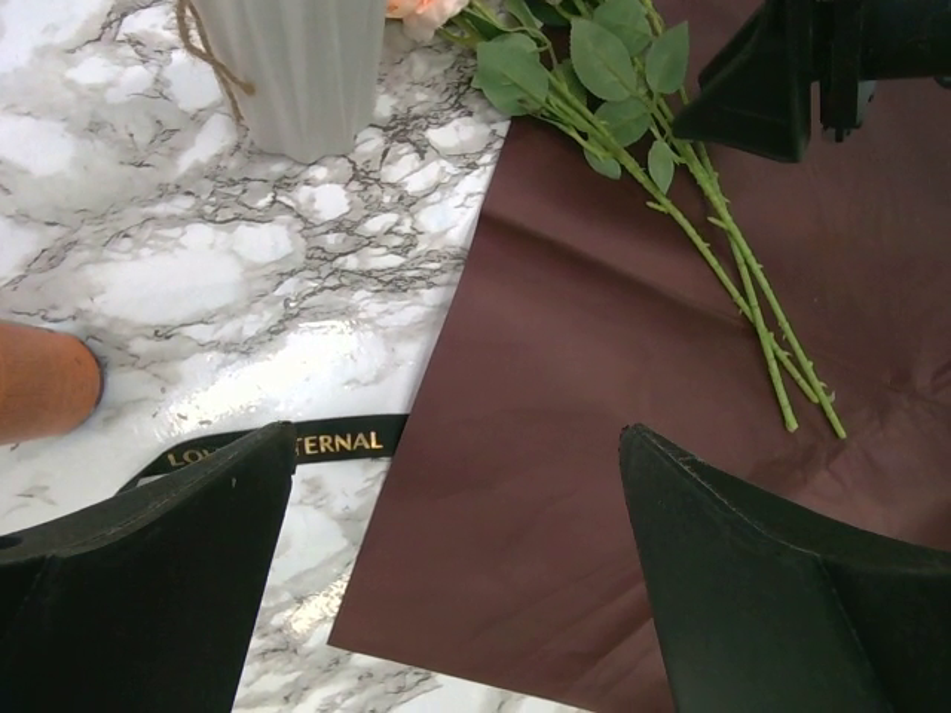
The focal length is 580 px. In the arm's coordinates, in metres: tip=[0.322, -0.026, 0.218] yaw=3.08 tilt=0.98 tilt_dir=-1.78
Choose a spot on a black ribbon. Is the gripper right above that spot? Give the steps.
Black ribbon: pixel (354, 437)
Going straight down, the gripper lands at: (396, 424)
Offset right in the image ≈ -0.024 m
Offset up in the image ≈ -0.007 m
Image right, in the arm's axes = (cos(yaw), sin(yaw)) = (cos(3.08), sin(3.08)) = (-0.998, 0.062)
Image up, in the arm's axes = (-sin(yaw), cos(yaw)) = (-0.062, -0.998)
Move = offset right * image right + offset up * image up = -0.024 * (-0.998, 0.062) + (-0.007) * (-0.062, -0.998) = (0.024, 0.005) m
Target = tip + move = (0.322, -0.026) + (0.024, 0.005) = (0.346, -0.021) m
Length of the move = sqrt(0.024^2 + 0.005^2) = 0.025 m
Lined up (within 0.02 m)? 0.025 >= 0.02, so no
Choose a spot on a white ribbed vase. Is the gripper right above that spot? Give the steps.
White ribbed vase: pixel (308, 52)
Going straight down, the gripper lands at: (396, 424)
Offset right in the image ≈ -0.045 m
Offset up in the image ≈ 0.147 m
Image right, in the arm's axes = (cos(yaw), sin(yaw)) = (cos(3.08), sin(3.08)) = (-0.998, 0.062)
Image up, in the arm's axes = (-sin(yaw), cos(yaw)) = (-0.062, -0.998)
Move = offset right * image right + offset up * image up = -0.045 * (-0.998, 0.062) + 0.147 * (-0.062, -0.998) = (0.036, -0.149) m
Target = tip + move = (0.322, -0.026) + (0.036, -0.149) = (0.358, -0.175) m
Length of the move = sqrt(0.036^2 + (-0.149)^2) = 0.153 m
Lined up (within 0.02 m)? 0.153 >= 0.02, so no
